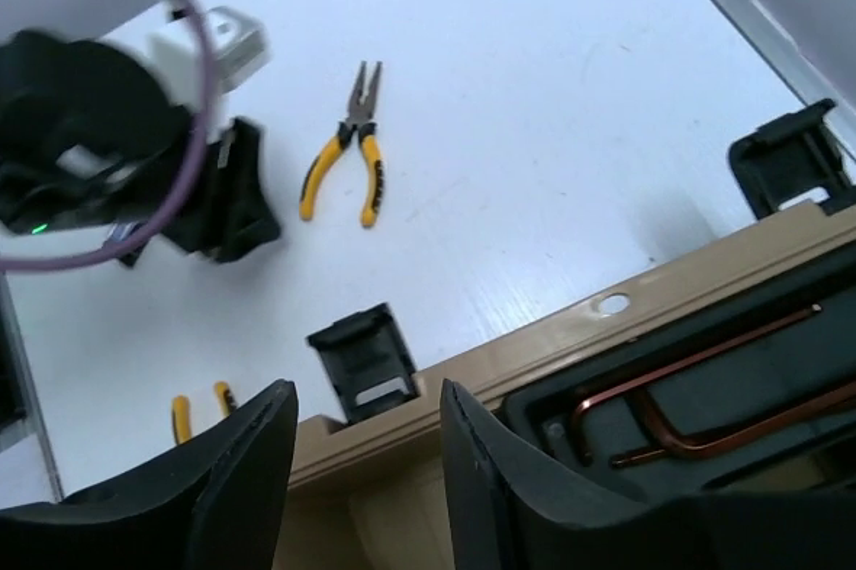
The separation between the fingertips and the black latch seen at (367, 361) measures 18 centimeters.
